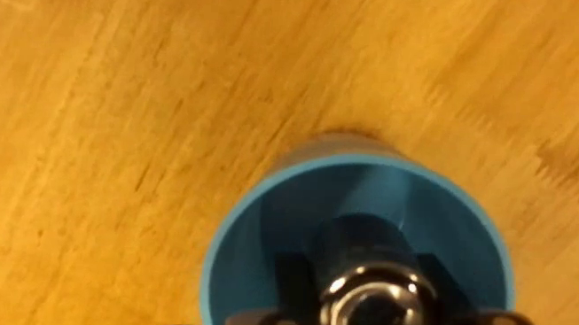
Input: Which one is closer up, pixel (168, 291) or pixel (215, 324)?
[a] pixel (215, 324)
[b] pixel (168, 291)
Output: a
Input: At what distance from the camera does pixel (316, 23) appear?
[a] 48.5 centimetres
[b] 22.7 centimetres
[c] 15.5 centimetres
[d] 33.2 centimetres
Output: b
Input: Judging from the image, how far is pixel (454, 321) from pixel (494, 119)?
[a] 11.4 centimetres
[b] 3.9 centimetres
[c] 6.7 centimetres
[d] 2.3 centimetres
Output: a
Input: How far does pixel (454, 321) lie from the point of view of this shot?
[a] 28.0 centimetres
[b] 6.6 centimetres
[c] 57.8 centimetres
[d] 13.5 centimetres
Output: d
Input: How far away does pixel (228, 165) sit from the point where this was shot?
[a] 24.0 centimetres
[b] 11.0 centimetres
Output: a
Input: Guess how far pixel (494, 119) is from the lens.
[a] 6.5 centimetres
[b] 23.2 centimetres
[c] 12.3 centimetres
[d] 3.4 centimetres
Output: b
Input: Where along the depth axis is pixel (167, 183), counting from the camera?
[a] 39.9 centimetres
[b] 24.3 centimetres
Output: b
